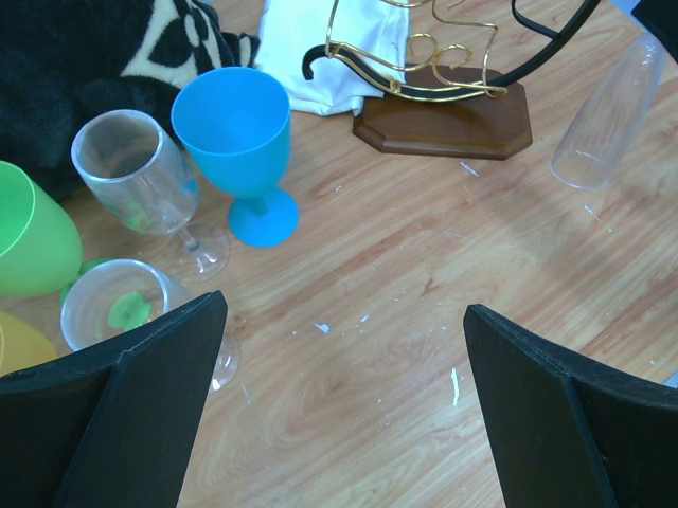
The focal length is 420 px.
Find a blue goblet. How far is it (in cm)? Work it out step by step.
Position in the image: (231, 113)
Edge pixels: (206, 178), (289, 131)
Apparent size = √((289 − 206)² + (178 − 131)²) = 95 px
Real size ≈ 7.5 cm
Distance = focal length × real size ÷ apparent size = 420 × 7.5 ÷ 95 = 33.2 cm
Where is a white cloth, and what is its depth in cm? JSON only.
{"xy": [373, 25], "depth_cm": 53.3}
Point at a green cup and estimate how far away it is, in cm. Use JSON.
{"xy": [40, 248], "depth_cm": 27.1}
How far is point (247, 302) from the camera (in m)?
0.413
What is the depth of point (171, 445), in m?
0.108
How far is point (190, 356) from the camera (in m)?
0.119
